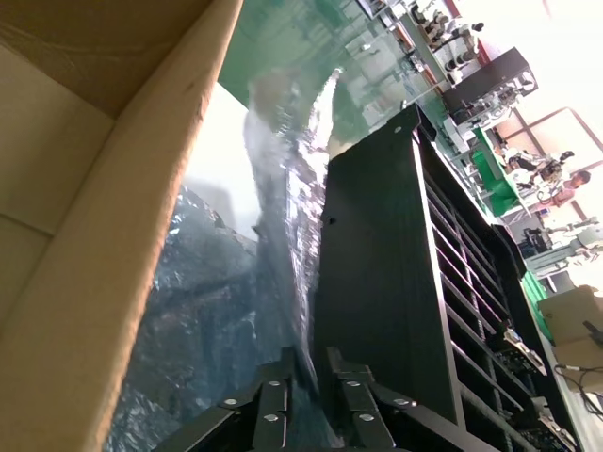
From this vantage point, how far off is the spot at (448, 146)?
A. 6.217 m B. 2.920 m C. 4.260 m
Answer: A.
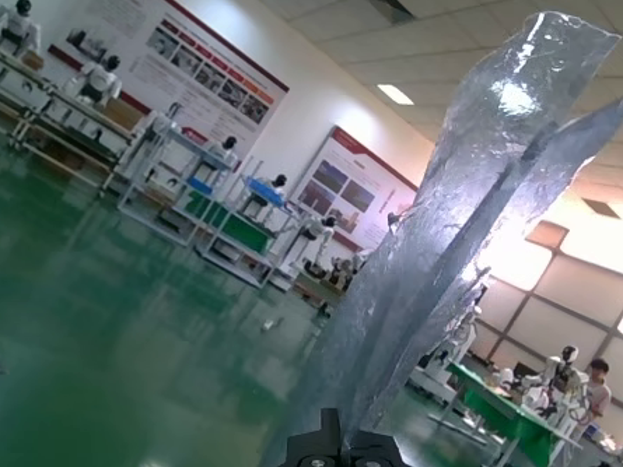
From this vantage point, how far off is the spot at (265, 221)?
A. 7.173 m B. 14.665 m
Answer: A.
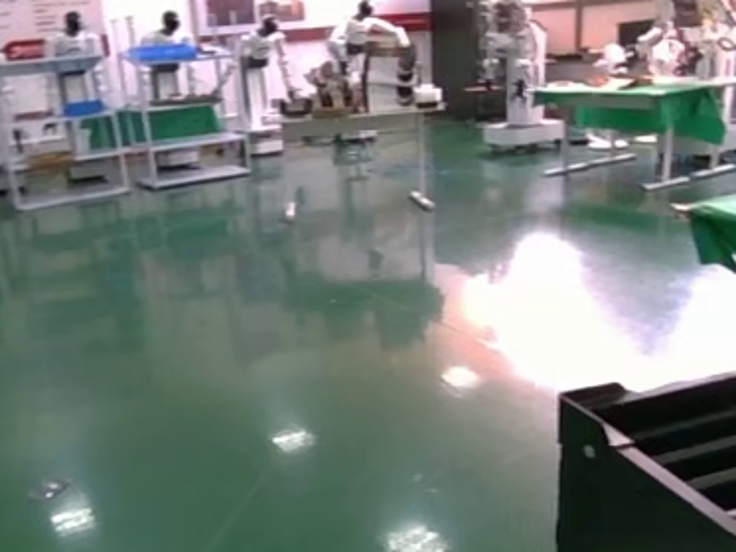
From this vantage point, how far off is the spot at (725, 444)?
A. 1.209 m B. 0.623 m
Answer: B.
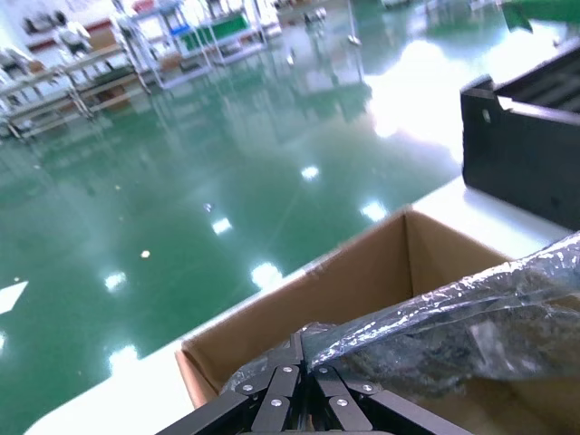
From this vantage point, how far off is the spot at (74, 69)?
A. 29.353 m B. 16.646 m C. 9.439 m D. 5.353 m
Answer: D.
